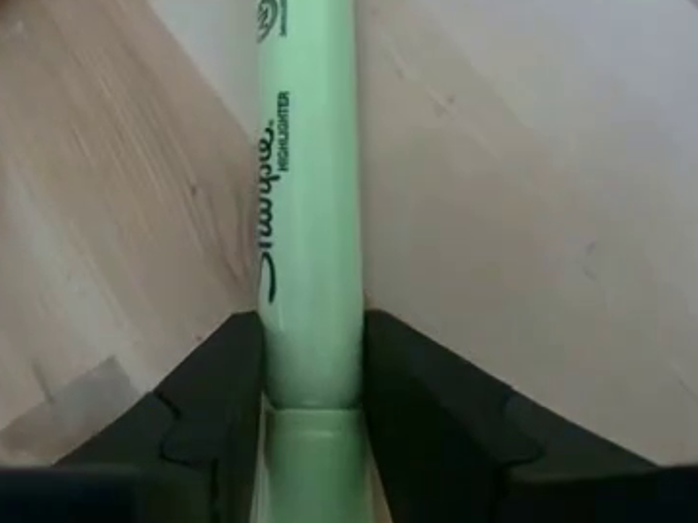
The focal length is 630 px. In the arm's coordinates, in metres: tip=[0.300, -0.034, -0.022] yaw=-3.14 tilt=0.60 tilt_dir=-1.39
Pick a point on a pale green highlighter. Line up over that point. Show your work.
Pale green highlighter: at (305, 171)
Going straight down, the gripper lands at: (316, 343)
Error right in the picture ≈ 0.000 m
Error up in the picture ≈ 0.026 m
Picture right, in the arm's axes = (cos(yaw), sin(yaw)) = (cos(-3.14), sin(-3.14)) = (-1.000, -0.002)
Picture up, in the arm's axes = (-sin(yaw), cos(yaw)) = (0.002, -1.000)
Move = error right × picture right + error up × picture up = 0.000 × (-1.000, -0.002) + 0.026 × (0.002, -1.000) = (0.000, -0.026) m
Goal = tip + move = (0.300, -0.034) + (0.000, -0.026) = (0.300, -0.060) m
Distance to move = √(0.000² + (-0.026)²) = 0.026 m
Lined up before moving (within 0.02 m)? 0.026 ≥ 0.02, so no
